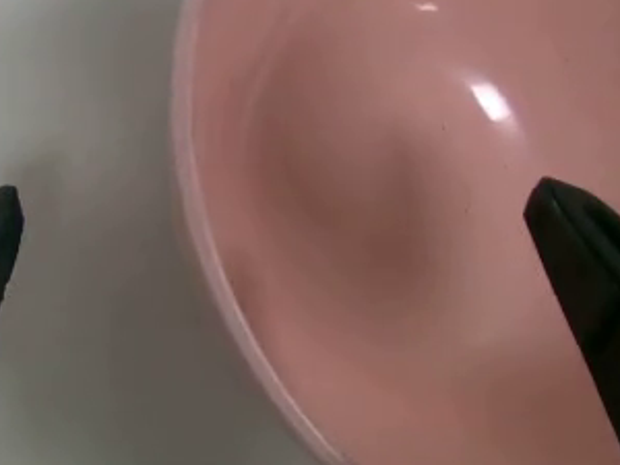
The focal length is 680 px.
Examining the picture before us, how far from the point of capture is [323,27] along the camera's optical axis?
0.558 feet

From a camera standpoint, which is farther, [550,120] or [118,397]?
[550,120]

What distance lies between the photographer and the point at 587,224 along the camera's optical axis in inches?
4.53

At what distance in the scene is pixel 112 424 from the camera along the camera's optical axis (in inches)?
6.05

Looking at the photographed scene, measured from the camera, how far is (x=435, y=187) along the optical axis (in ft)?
0.607

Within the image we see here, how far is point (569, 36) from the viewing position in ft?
0.582

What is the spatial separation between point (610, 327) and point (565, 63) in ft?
0.314

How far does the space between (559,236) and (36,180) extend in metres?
0.113

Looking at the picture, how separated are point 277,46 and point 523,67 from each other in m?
0.066

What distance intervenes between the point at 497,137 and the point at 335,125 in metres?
0.046

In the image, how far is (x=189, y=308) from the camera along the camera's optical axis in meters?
0.165

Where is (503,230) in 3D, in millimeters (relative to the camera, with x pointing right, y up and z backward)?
(51, 0, -188)

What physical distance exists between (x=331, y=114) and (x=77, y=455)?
0.339ft

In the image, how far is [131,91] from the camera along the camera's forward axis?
0.547 feet

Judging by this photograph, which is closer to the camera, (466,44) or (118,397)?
(118,397)

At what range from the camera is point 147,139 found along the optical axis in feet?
0.547

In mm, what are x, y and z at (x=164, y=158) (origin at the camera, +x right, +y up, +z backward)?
(-37, 19, -168)

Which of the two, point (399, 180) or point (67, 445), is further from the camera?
point (399, 180)

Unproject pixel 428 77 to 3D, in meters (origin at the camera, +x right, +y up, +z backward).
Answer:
(0.031, 0.041, -0.184)

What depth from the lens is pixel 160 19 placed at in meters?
0.173
